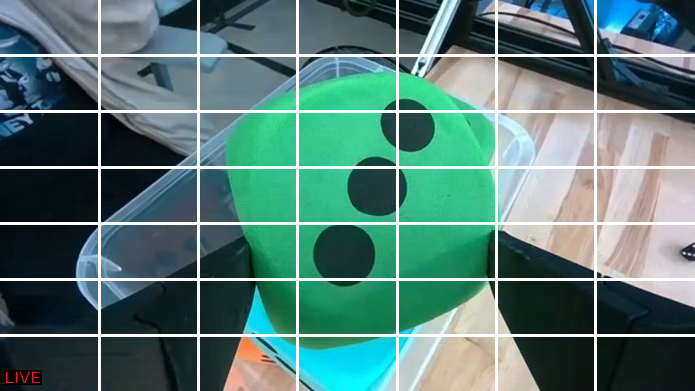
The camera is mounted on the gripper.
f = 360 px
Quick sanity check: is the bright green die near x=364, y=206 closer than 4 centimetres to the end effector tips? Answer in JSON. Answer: {"answer": true}
